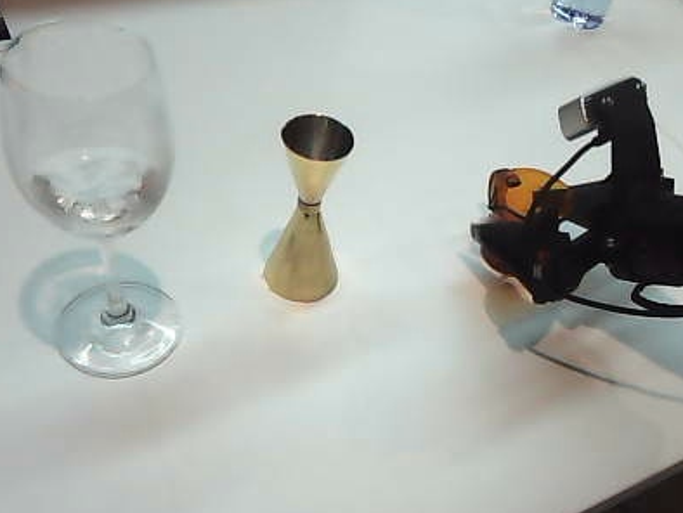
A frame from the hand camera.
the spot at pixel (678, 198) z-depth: 474 mm
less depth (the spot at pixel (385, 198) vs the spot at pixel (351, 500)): the spot at pixel (351, 500)
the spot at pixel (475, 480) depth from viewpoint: 466 mm
